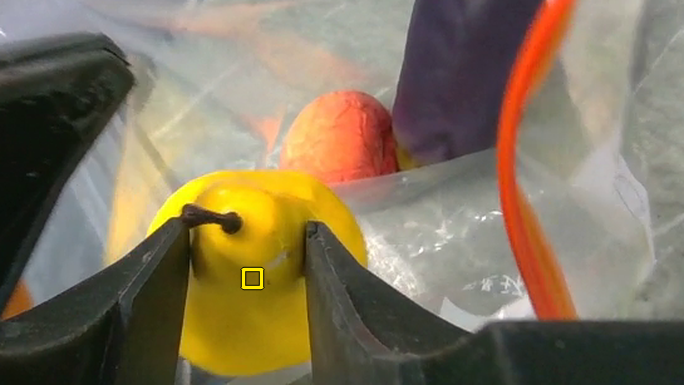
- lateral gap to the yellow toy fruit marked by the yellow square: 0.2 cm to the right
